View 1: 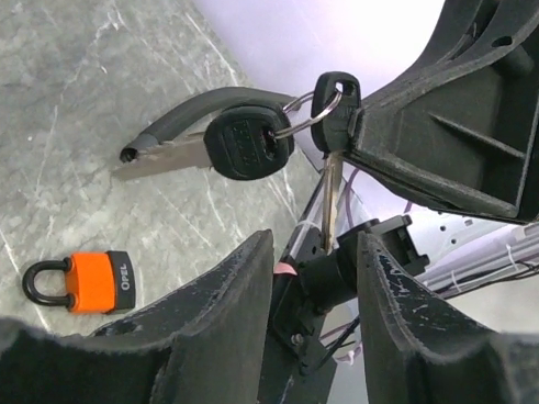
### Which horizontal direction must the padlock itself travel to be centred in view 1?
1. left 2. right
2

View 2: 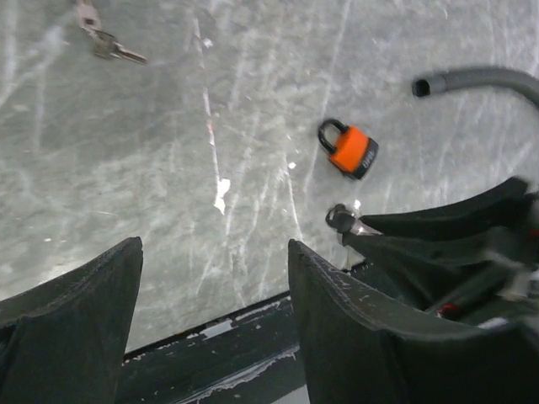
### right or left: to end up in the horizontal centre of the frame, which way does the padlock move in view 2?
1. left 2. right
1

